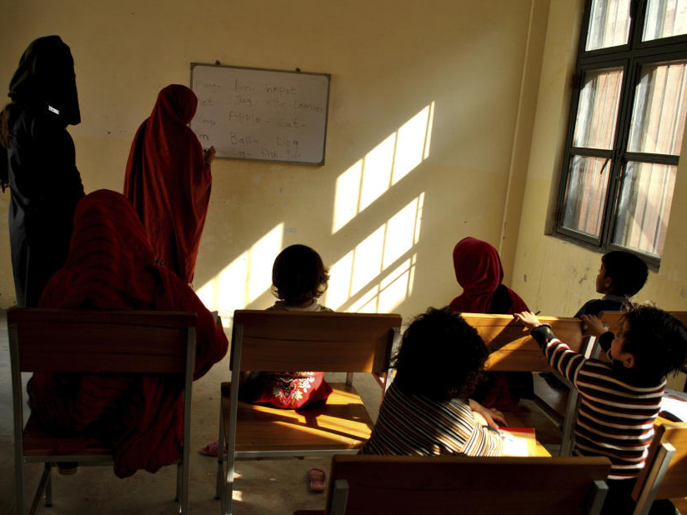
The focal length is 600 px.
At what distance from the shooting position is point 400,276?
4.54 m

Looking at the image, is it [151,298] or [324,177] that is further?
[324,177]

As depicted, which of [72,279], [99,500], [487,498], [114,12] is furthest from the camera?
[114,12]

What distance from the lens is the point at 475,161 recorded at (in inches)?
175

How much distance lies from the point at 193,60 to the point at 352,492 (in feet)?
11.7

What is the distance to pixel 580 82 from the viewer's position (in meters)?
3.98

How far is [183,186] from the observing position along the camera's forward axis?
10.3 ft

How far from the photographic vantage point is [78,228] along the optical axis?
1626mm

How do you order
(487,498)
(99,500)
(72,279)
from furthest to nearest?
(99,500), (72,279), (487,498)

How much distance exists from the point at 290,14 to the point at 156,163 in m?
1.62

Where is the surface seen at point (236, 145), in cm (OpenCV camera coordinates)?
(-73, -77, 412)

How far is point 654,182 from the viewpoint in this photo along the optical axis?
3279 mm

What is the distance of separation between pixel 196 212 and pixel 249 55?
137 cm

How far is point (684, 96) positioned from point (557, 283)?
56.0 inches

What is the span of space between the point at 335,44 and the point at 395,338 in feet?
9.37

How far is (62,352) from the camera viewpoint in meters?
1.52

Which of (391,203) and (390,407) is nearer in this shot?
(390,407)

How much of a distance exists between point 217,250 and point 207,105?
3.29 feet

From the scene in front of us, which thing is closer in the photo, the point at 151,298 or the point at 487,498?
the point at 487,498

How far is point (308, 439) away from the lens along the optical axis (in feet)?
6.25

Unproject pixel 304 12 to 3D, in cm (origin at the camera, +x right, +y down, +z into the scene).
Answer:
(-26, -165, 405)

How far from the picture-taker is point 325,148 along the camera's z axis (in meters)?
4.24

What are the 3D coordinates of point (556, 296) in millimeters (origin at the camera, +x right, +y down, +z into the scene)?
(1435, 261, 4034)
